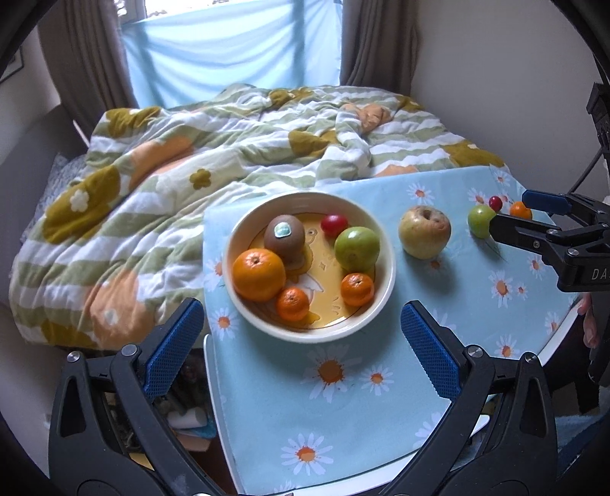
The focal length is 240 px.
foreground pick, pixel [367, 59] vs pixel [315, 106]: Pixel [315, 106]
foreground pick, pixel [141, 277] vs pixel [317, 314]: Pixel [317, 314]
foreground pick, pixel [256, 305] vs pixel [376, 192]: Pixel [256, 305]
